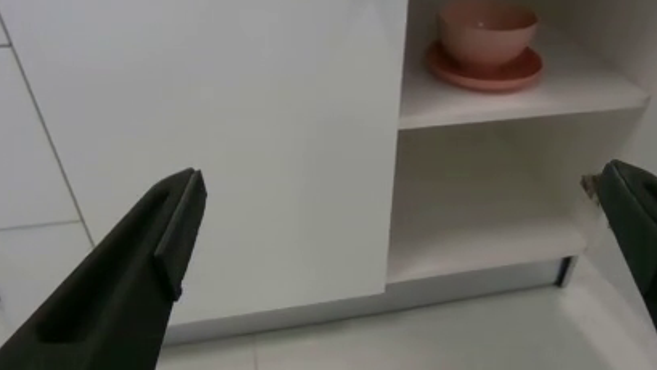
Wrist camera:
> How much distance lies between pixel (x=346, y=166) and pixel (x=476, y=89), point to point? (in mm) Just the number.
219
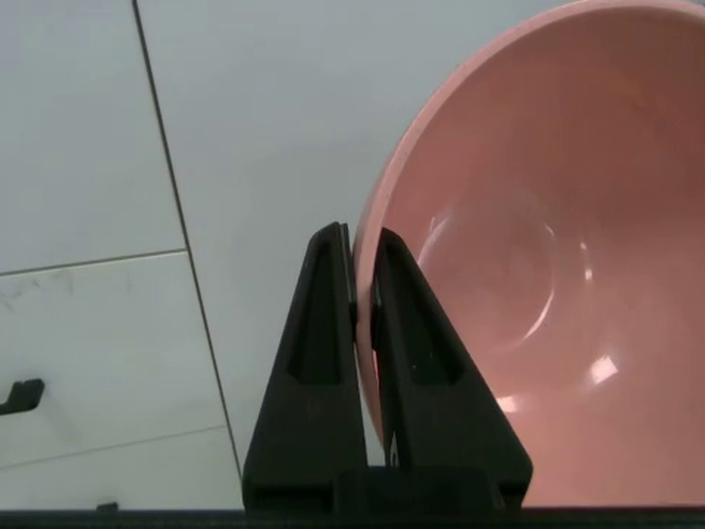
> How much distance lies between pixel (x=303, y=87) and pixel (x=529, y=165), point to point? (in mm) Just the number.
155
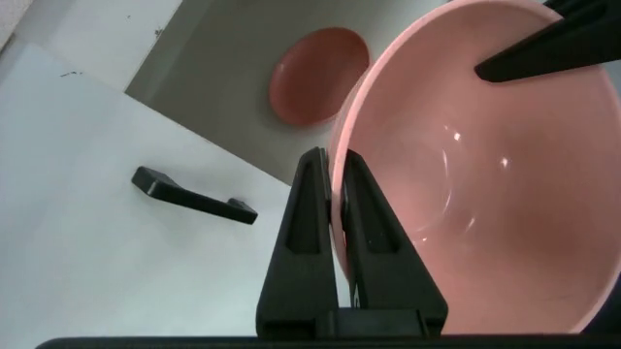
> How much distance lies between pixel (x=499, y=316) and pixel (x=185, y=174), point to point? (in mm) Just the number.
188
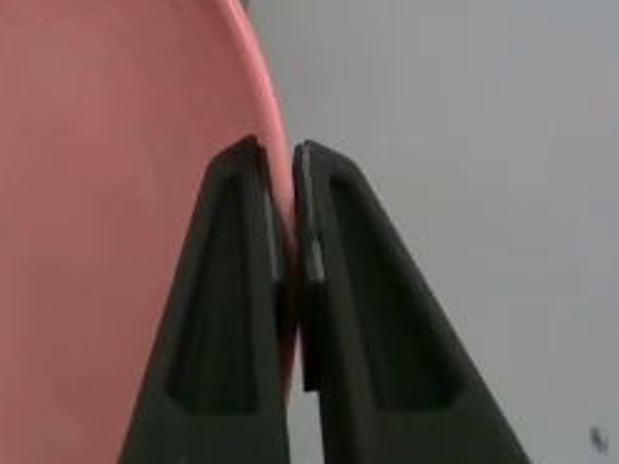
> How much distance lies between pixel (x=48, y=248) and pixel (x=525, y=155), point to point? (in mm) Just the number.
178
